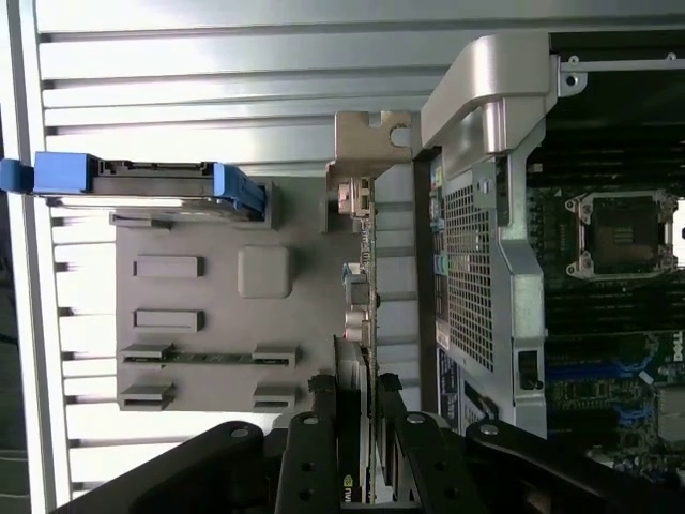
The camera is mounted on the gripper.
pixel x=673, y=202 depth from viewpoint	35.6 centimetres
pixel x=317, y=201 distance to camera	36.9 centimetres
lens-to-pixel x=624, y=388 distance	36.7 centimetres
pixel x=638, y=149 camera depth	35.7 centimetres
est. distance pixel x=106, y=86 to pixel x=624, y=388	53.1 centimetres
